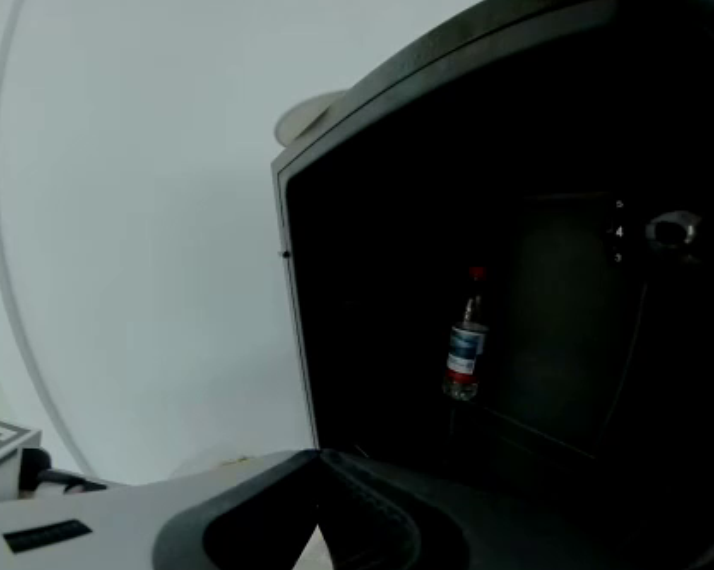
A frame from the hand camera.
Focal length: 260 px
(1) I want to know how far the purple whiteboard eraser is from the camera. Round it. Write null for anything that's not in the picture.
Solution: null
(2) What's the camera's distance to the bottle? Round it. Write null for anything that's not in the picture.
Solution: 40 centimetres.
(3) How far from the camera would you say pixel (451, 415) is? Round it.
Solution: 43 centimetres.
